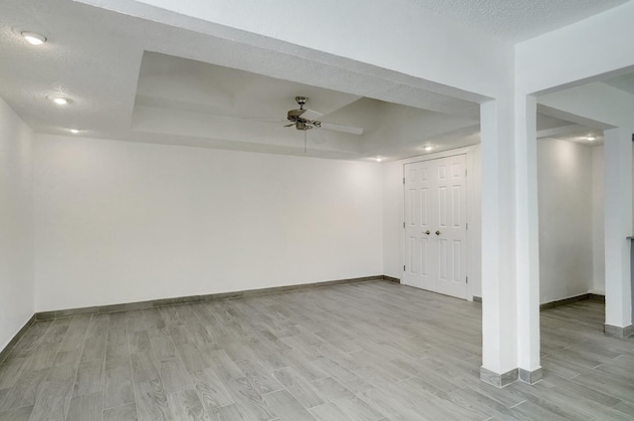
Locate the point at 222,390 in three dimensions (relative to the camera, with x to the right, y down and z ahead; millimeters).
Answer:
(-717, 1365, 2569)

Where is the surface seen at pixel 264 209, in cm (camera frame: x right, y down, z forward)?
(-89, -2, 580)

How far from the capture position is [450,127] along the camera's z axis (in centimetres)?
438

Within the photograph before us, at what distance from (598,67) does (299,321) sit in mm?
3733

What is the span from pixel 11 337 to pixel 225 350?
215 centimetres

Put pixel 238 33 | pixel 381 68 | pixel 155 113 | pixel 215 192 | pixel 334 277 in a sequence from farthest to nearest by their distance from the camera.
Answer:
pixel 334 277
pixel 215 192
pixel 155 113
pixel 381 68
pixel 238 33

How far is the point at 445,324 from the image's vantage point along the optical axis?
4.11 metres

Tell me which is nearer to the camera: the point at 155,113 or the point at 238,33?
the point at 238,33

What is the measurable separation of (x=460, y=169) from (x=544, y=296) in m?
2.19

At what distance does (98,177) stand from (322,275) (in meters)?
3.91

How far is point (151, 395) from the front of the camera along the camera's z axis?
8.20 ft

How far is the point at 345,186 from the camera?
6.62m

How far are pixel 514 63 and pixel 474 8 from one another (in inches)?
32.1

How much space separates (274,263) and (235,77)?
3.14m

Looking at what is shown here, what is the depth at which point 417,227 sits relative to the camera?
6.22 metres

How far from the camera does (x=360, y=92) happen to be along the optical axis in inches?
110

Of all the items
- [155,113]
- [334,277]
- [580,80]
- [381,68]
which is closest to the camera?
[381,68]

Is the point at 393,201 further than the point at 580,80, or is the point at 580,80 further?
the point at 393,201

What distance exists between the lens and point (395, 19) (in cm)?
205

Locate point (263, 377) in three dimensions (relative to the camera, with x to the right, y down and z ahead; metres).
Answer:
(-0.44, 1.37, 2.78)

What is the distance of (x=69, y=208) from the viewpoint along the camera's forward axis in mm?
4477

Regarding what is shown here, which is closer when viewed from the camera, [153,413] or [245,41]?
[245,41]

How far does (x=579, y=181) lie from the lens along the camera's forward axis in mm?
5292
